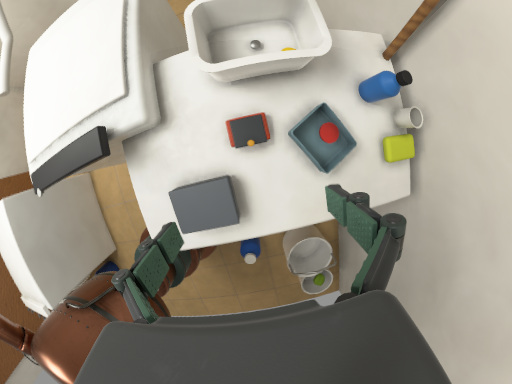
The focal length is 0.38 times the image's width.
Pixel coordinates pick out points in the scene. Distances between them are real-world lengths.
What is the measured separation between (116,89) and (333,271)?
6.265 feet

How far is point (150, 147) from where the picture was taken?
1.576ft

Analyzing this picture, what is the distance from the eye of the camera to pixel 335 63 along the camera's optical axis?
0.434 metres

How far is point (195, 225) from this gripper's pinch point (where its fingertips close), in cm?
34.7

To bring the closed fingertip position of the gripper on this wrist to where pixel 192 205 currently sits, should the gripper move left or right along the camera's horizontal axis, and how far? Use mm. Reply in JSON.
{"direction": "left", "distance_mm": 152}

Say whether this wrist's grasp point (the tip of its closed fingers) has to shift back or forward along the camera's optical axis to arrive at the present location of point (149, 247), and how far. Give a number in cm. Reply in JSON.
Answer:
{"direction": "back", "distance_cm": 4.0}

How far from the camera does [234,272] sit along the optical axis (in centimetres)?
155.8

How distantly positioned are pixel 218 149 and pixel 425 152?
64.8 cm

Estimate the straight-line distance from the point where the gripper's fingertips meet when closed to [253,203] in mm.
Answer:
357

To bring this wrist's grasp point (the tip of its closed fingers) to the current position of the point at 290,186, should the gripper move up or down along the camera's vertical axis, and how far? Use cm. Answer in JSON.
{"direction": "up", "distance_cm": 3.7}

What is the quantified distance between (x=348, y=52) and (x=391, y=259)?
603mm

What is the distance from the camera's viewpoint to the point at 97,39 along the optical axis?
0.985 feet

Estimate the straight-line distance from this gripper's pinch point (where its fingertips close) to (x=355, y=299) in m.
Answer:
0.134

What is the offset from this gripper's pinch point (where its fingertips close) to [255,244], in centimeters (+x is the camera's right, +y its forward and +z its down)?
(0.1, 114.8, 34.3)

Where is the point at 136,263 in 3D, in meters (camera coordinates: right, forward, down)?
(-0.082, 0.110, 0.049)

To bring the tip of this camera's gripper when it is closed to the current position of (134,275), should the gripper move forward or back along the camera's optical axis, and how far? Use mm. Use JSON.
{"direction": "back", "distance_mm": 63}

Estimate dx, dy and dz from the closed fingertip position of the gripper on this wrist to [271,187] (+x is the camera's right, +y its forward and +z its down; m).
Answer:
(0.046, 0.347, -0.034)

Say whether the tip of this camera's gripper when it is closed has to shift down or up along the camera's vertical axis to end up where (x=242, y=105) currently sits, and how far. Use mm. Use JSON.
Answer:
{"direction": "up", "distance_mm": 244}

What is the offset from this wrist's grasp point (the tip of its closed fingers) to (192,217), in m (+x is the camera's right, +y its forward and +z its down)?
(-0.155, 0.300, 0.042)

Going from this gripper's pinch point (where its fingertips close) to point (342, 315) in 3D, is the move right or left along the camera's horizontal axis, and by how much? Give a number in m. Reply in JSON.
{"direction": "right", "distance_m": 0.024}
